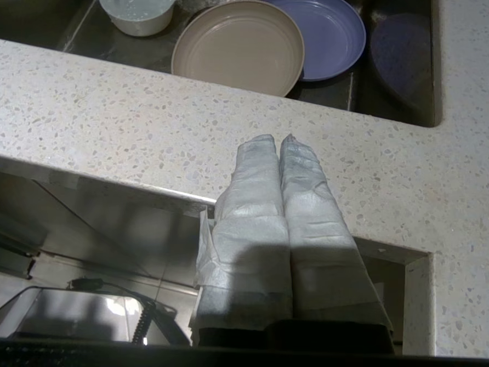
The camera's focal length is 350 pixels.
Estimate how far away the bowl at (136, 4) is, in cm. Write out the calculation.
Physical size ≈ 11.3 cm
Opposite edges: (100, 4), (175, 4)
Size in the image = 175 - 100 = 75 px
Distance = focal length × physical size / size in the image = 350 × 11.3 / 75 = 52.7 cm
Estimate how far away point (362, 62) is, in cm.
51.7
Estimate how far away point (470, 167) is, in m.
0.252
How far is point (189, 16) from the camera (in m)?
0.591
